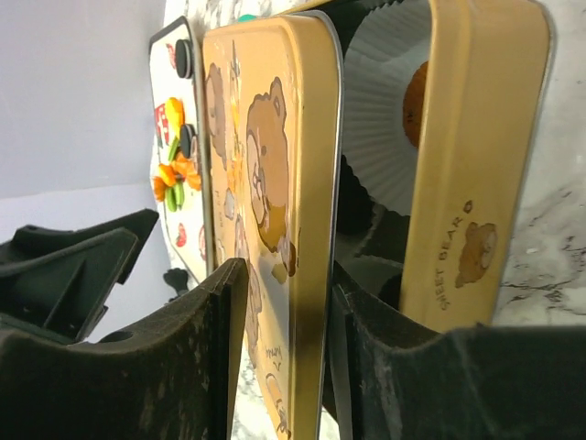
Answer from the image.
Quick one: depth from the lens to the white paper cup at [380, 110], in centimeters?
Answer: 16.6 cm
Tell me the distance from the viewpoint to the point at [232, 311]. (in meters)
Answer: 0.114 m
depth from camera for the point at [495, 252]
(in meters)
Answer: 0.137 m
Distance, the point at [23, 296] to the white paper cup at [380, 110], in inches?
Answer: 10.0 in
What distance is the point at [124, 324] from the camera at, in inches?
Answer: 30.6 in
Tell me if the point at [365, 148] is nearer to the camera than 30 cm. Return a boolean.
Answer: true
